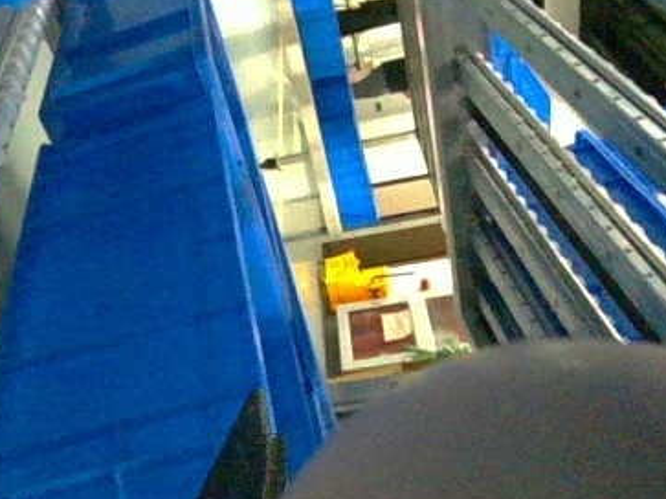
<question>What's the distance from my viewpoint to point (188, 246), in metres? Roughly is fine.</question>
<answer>0.52 metres</answer>
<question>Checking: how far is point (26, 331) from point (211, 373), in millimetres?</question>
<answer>137 millimetres</answer>
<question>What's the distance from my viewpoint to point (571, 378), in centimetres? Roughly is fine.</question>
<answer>8 centimetres</answer>
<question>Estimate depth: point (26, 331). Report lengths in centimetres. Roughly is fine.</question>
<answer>46 centimetres</answer>
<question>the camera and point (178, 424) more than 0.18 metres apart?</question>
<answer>yep</answer>
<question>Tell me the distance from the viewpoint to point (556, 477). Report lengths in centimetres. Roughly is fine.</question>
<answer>7 centimetres</answer>
